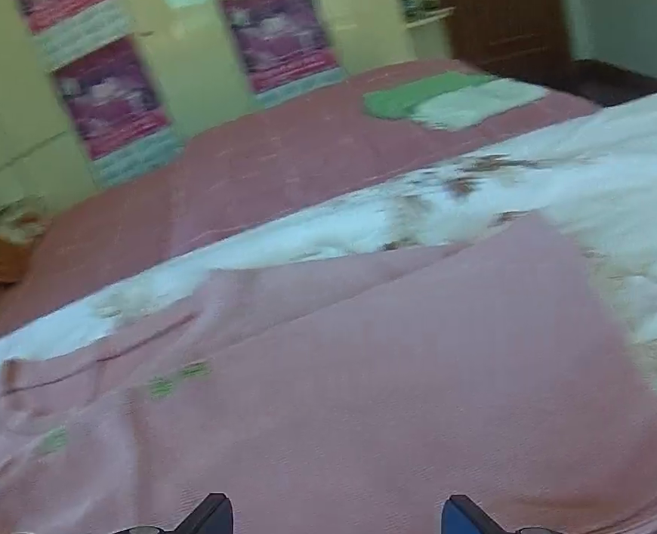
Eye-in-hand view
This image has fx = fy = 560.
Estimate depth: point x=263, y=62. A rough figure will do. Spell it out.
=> seven feet
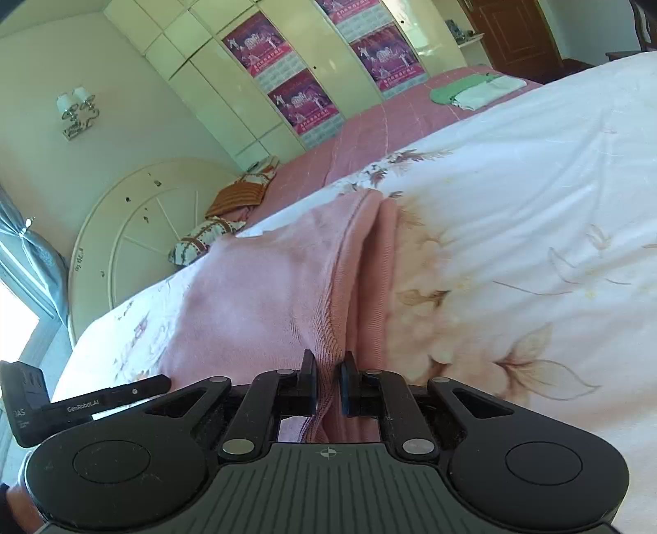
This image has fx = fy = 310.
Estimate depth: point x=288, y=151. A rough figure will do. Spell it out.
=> eight feet
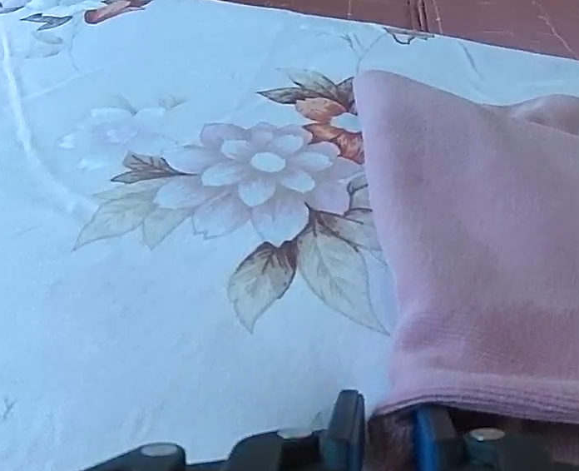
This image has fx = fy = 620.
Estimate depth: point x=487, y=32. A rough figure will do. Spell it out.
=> four feet
